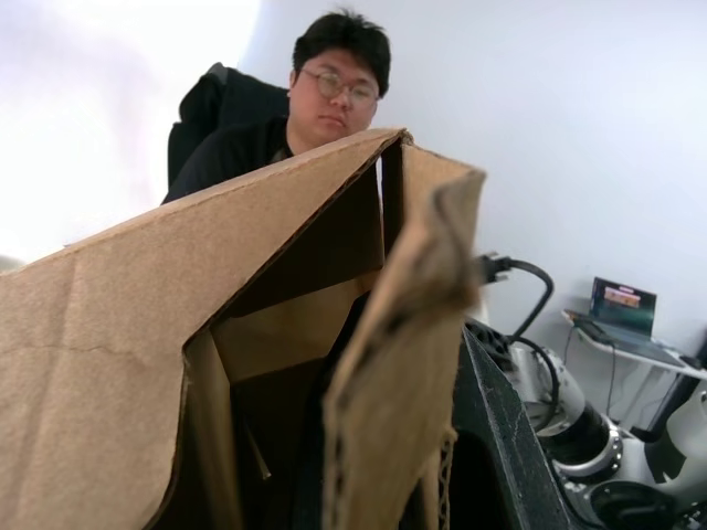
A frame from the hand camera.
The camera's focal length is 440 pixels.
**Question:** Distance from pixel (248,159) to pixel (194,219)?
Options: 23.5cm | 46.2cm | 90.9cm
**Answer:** 90.9cm

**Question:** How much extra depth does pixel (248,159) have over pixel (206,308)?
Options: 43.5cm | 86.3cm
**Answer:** 86.3cm

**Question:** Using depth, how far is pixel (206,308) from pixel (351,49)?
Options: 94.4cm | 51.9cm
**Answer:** 94.4cm

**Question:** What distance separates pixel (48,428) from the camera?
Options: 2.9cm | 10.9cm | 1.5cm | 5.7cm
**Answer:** 5.7cm

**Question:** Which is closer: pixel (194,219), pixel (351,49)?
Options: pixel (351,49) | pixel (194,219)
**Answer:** pixel (194,219)

